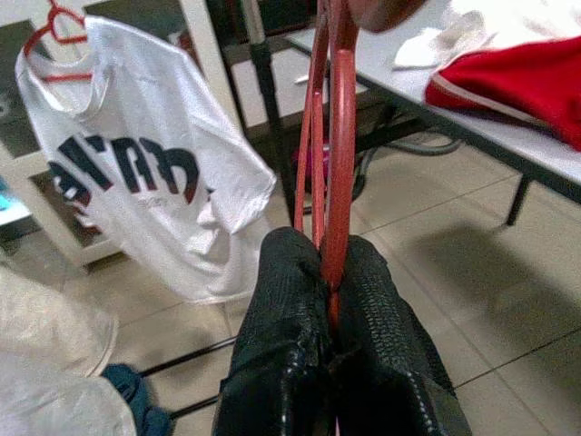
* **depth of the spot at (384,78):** 47.5cm
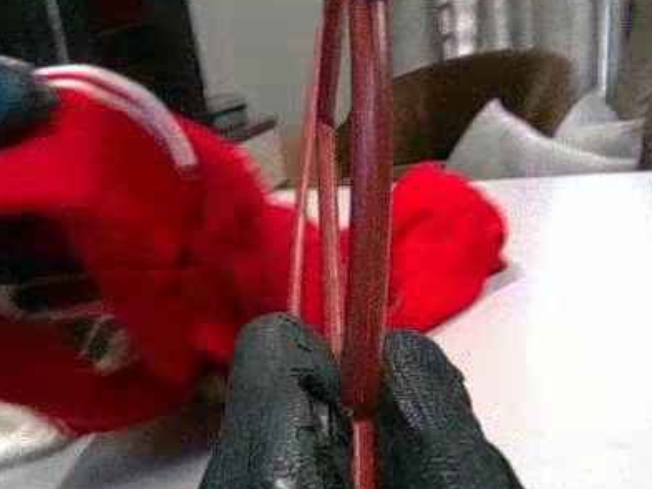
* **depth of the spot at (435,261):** 47.2cm
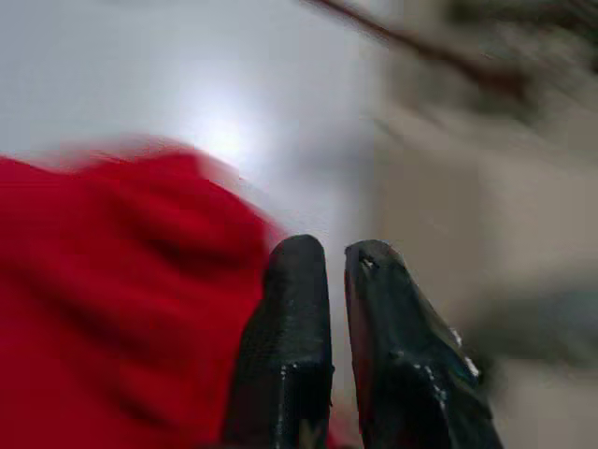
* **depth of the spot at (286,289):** 7.0cm
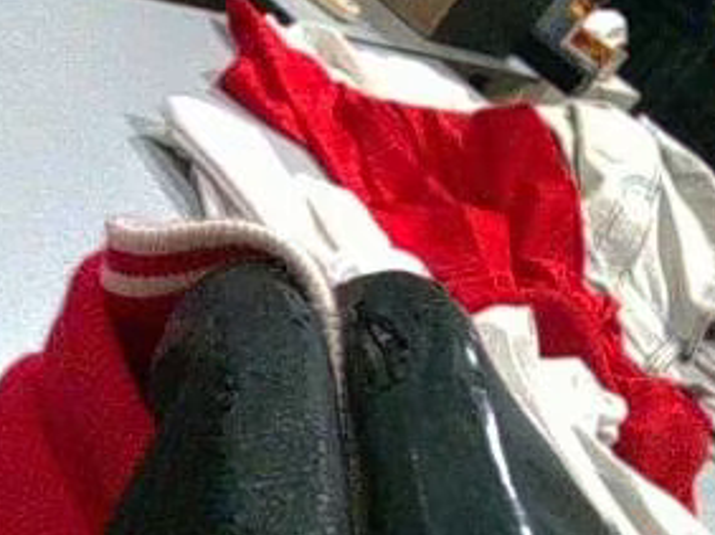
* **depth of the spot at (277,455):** 6.5cm
